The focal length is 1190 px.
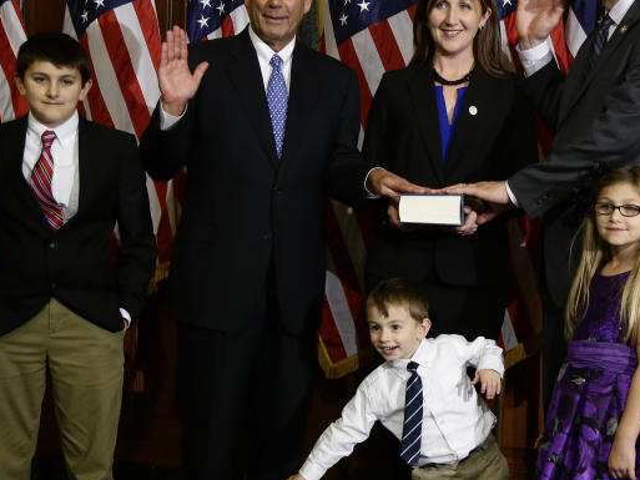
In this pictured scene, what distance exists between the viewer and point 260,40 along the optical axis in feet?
12.6

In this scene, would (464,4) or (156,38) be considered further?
(156,38)

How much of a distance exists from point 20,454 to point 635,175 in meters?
2.00

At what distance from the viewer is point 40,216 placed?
361cm

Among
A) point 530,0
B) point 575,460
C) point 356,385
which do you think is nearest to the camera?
point 575,460

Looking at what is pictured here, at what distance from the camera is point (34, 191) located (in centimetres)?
361

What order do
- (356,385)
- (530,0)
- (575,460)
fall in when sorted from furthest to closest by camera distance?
(356,385)
(530,0)
(575,460)

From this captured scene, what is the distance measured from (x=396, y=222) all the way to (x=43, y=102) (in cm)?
112

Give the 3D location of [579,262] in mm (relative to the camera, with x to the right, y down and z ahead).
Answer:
(760, 66, 3440)

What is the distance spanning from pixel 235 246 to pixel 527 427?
1.67m

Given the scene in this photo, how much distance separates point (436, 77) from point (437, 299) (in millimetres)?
722

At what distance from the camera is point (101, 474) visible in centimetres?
365

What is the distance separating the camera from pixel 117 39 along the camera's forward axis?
4.90 m

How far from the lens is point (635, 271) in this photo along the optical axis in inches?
125

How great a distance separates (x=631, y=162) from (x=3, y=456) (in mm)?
2053

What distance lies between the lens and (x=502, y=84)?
376 cm

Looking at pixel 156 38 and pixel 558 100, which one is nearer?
pixel 558 100

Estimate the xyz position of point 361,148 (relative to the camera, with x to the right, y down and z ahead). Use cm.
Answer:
(16, -34, 446)

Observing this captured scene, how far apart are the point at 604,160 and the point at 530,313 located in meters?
1.21

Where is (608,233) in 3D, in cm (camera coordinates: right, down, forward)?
(79, -2, 322)

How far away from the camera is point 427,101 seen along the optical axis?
3781 millimetres

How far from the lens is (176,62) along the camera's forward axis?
3619 mm
